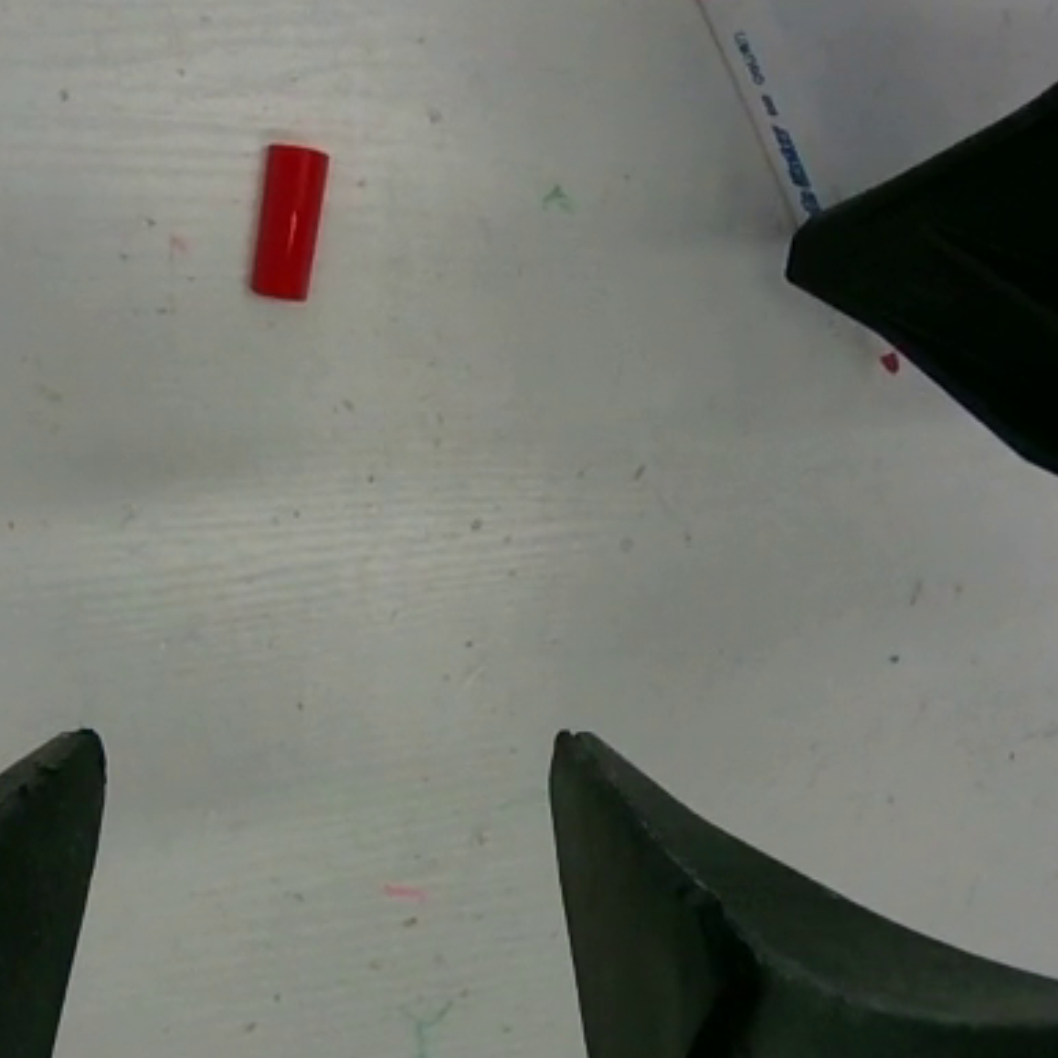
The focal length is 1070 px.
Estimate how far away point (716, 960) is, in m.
0.078
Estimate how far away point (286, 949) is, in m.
0.280
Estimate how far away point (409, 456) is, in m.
0.248
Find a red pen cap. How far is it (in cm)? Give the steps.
Location: (294, 176)
Endpoints: (280, 296), (299, 147)
Size in the image = √((299 − 280)² + (296 − 147)²) = 150 px
Actual size ≈ 3.0 cm
Distance = focal length × actual size / size in the image = 1070 × 3.0 / 150 = 21.4 cm
